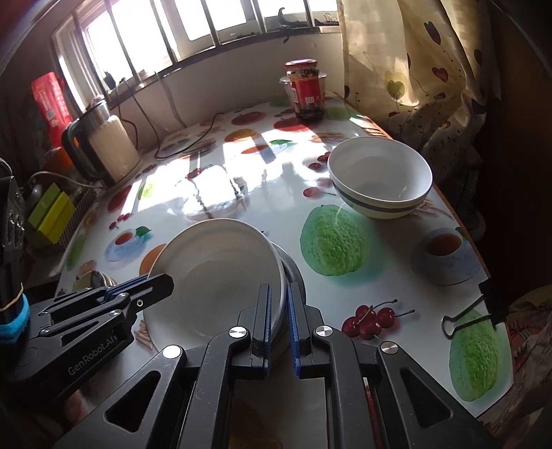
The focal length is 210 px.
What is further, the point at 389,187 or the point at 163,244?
the point at 163,244

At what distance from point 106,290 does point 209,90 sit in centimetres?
62.3

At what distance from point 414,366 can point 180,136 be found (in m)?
0.678

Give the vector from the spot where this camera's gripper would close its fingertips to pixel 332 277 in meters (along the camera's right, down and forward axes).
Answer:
(0.052, 0.004, 0.061)

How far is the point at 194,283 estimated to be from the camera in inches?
6.46

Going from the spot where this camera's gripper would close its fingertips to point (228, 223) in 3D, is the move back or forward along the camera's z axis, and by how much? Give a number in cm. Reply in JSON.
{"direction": "forward", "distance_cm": 2.6}

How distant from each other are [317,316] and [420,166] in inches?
7.65

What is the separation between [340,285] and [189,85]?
663 millimetres

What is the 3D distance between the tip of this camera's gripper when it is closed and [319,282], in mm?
73

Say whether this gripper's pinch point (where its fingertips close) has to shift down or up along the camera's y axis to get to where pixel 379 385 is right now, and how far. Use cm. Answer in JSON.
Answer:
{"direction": "down", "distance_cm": 1.7}

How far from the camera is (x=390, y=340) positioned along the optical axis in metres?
0.141

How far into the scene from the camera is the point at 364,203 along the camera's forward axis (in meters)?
0.168

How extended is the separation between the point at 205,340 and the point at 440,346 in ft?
0.648

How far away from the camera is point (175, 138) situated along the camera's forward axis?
0.540 metres

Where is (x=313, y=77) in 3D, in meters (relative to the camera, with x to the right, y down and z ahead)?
(0.072, -0.303, 0.321)

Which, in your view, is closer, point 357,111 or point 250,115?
point 357,111

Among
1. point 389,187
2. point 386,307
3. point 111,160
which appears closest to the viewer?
point 386,307

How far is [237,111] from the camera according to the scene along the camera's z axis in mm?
554

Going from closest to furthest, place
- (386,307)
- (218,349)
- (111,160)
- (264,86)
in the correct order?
(218,349), (386,307), (111,160), (264,86)

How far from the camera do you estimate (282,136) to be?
0.377 meters

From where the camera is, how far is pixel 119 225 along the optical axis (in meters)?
0.331

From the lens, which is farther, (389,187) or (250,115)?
(250,115)

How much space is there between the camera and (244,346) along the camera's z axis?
0.242 feet

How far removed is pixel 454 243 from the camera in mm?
171

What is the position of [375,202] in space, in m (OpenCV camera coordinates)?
(0.083, -0.026, 0.160)

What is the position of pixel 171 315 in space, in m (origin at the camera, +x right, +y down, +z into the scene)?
(-0.084, 0.065, 0.147)

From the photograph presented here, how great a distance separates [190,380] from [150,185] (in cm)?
42.8
